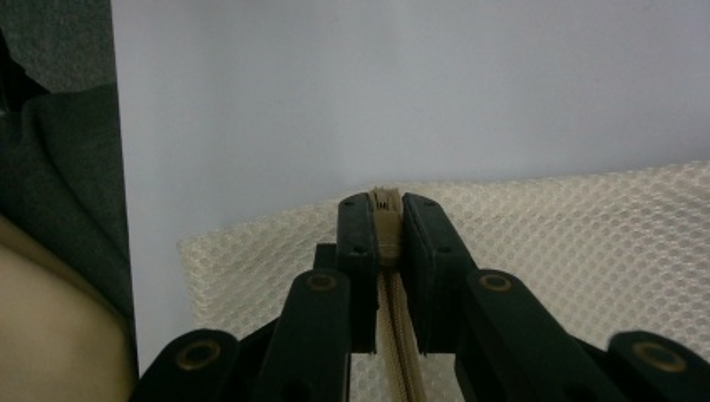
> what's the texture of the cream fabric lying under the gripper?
it has a mesh texture with lots of small holes in a honeycomb-like pattern.
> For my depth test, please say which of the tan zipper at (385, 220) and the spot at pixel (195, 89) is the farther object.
the spot at pixel (195, 89)
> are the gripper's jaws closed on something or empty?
they're closed on the end of a tan zipper.
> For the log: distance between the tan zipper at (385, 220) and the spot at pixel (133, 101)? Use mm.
112 millimetres
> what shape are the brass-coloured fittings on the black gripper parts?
they're round, like little rings.
